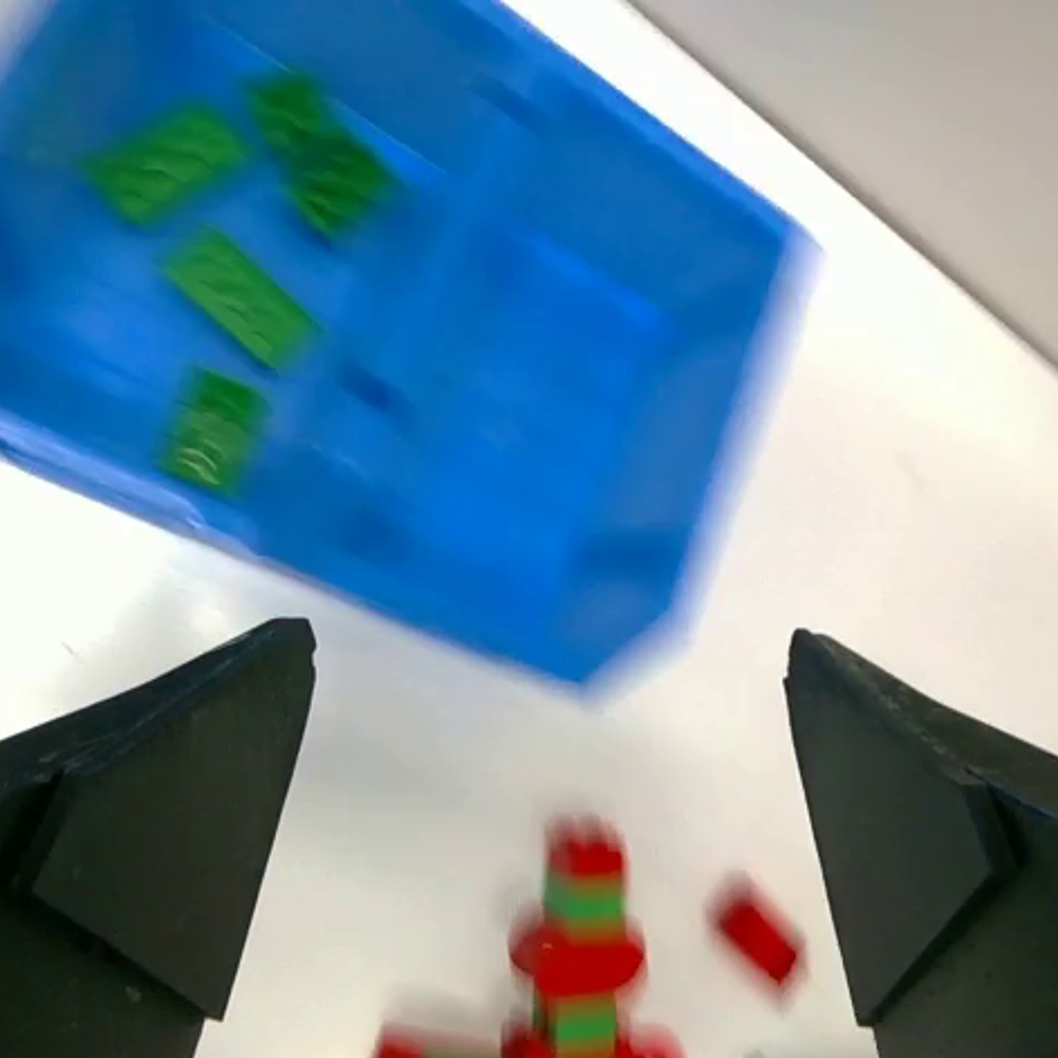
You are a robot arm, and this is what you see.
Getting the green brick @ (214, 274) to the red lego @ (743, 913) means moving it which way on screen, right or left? Right.
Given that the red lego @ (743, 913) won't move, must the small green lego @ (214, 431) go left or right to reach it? Right.
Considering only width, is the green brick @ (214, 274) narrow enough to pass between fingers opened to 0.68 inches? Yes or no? No.
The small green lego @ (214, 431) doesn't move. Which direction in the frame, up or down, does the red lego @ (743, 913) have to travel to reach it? Up.
